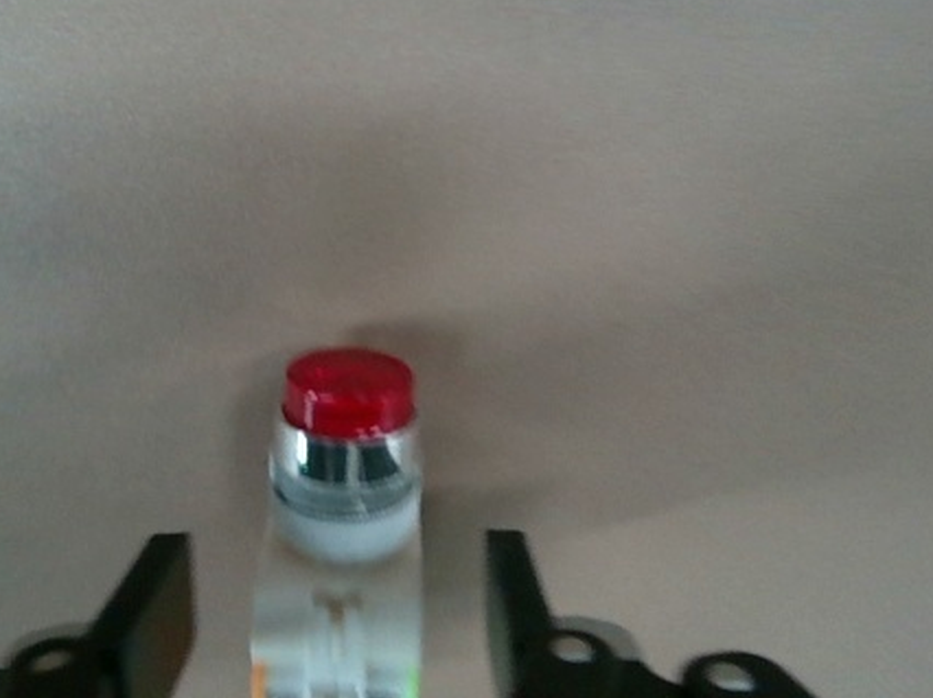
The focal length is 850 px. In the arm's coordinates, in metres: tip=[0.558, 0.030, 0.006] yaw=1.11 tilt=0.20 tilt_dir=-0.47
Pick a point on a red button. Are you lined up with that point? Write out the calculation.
Red button: pixel (340, 508)
Spot straight below the gripper: (339, 575)
Error right in the picture ≈ 0.002 m
Error up in the picture ≈ 0.023 m
Picture right, in the arm's axes = (cos(yaw), sin(yaw)) = (cos(1.11), sin(1.11)) = (0.445, 0.896)
Picture up, in the arm's axes = (-sin(yaw), cos(yaw)) = (-0.896, 0.445)
Move = error right × picture right + error up × picture up = 0.002 × (0.445, 0.896) + 0.023 × (-0.896, 0.445) = (-0.020, 0.012) m
Goal = tip + move = (0.558, 0.030) + (-0.020, 0.012) = (0.538, 0.042) m
Distance to move = √((-0.020)² + 0.012²) = 0.023 m
Lined up (within 0.02 m)? 0.023 ≥ 0.02, so no
